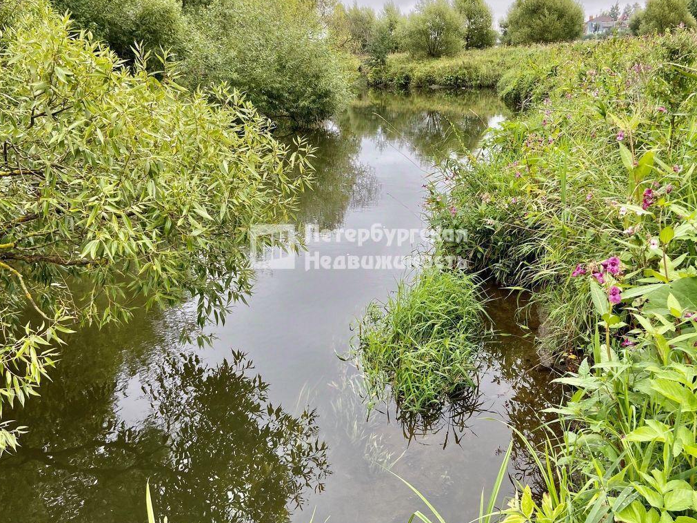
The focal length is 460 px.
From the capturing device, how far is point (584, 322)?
3752 millimetres

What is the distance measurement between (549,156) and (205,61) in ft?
37.0

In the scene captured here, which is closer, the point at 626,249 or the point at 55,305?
the point at 626,249

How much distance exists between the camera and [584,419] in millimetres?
1951

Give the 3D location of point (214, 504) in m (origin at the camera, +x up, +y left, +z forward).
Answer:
(-1.66, 0.92, 3.22)

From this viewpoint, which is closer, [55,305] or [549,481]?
[549,481]

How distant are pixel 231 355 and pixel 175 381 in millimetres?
622

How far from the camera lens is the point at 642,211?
1674 mm

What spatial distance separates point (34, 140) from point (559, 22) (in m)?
39.1

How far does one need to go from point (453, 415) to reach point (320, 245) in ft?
13.8

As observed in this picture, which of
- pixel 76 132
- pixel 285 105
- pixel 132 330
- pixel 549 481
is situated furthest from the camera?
pixel 285 105

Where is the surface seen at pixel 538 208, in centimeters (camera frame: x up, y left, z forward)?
(52, -187, 447)

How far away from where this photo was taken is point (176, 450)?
145 inches

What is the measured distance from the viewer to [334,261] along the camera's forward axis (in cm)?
704

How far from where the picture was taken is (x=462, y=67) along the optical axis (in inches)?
1167

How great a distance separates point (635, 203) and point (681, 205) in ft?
3.33

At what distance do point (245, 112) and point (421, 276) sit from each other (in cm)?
261

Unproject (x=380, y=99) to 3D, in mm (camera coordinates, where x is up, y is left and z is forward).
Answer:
(9765, -1916, 27285)

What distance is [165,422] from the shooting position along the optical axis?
394cm

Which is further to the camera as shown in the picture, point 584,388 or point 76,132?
point 76,132

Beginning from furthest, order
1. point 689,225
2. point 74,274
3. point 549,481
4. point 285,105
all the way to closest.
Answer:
point 285,105 → point 74,274 → point 549,481 → point 689,225

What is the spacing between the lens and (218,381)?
4472 mm

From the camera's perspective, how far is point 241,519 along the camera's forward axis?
3133mm
